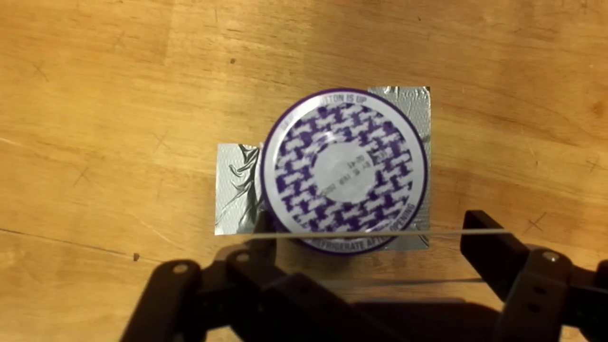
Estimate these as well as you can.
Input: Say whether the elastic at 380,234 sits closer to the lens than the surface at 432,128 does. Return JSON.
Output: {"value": true}
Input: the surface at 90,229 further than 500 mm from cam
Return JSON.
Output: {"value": false}
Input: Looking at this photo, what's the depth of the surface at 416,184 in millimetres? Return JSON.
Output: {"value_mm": 133}
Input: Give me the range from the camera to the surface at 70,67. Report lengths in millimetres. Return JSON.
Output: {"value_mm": 266}
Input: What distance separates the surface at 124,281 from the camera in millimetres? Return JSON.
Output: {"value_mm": 263}
